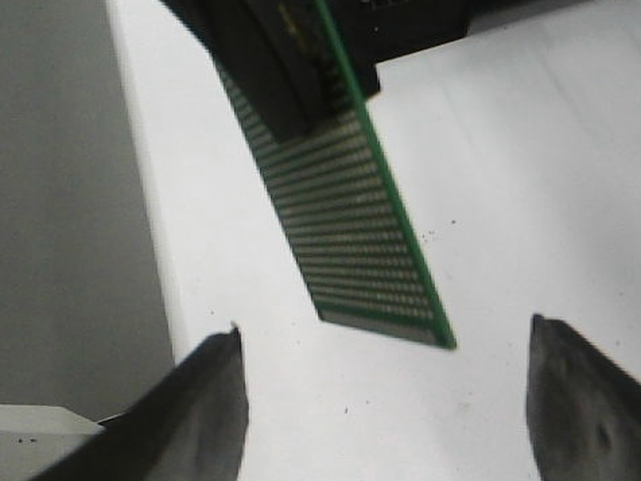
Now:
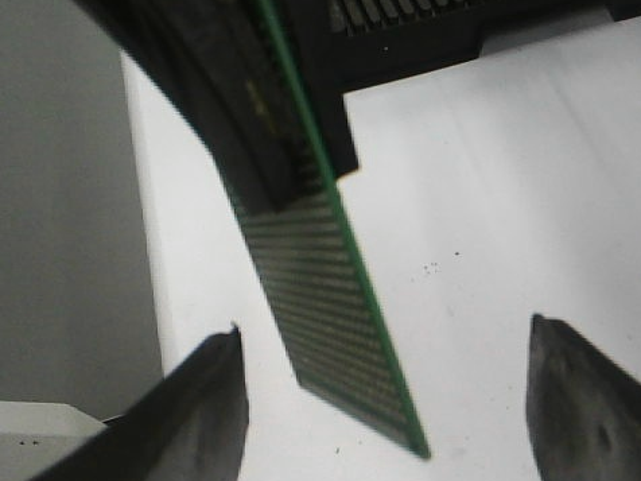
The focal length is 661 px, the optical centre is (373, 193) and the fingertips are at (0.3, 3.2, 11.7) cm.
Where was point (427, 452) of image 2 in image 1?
[452, 342]
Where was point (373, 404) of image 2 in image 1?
[400, 312]
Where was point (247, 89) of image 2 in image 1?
[279, 12]
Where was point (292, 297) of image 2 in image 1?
[316, 228]
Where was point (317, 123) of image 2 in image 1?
[343, 44]
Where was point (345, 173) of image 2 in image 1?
[370, 94]
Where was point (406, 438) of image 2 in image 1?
[431, 334]
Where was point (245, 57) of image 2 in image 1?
out of view
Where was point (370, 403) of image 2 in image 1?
[398, 312]
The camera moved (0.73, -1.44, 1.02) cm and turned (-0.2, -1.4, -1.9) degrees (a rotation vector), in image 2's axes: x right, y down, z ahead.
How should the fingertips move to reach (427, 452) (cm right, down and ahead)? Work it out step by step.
Match in image 1: (452, 342)
Lens distortion: small
Without the rotation = (452, 342) rotated by (0.2, 1.4, 1.9) degrees = (463, 343)
Shift in y = 343 - 452 = -109 px
Pixels from centre = 343 - 193 = 150 px
Depth = (focal length * move down - pixels from centre * move ahead) / shift = (661 * (-1.44) - 150 * 1.02) / (-109) = (-951.84 - 153) / (-109) = -1104.84 / (-109) = 10.1 cm
Right of the camera = (x - centre x) * depth / focal length = (427 - 373) * 10.1 / 661 = 0.8 cm
Down from the camera = (y - centre y) * depth / focal length = (452 - 193) * 10.1 / 661 = 4.0 cm
Offset = (right, down, depth) - fingertips = (0.8, 4.0, 10.1) - (0.3, 3.2, 11.7) = (0.5, 0.8, -1.6) cm
Would the fingertips close on that exact spot? yes
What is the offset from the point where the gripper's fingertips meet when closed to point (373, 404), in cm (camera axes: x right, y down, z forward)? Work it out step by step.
Match in image 1: (400, 312)
Lens distortion: small
Without the rotation = (400, 312) rotated by (0.2, 1.4, 1.9) degrees = (412, 311)
Shift in y = 311 - 404 = -93 px
Pixels from centre = 311 - 193 = 118 px
Depth = (focal length * move down - pixels from centre * move ahead) / shift = (661 * (-1.44) - 118 * 1.02) / (-93) = (-951.84 - 120.36) / (-93) = -1072.2 / (-93) = 11.5 cm
Right of the camera = (x - centre x) * depth / focal length = (373 - 373) * 11.5 / 661 = 0.0 cm
Down from the camera = (y - centre y) * depth / focal length = (404 - 193) * 11.5 / 661 = 3.7 cm
Offset = (right, down, depth) - fingertips = (0.0, 3.7, 11.5) - (0.3, 3.2, 11.7) = (-0.3, 0.5, -0.2) cm
Would the fingertips close on that exact spot? yes
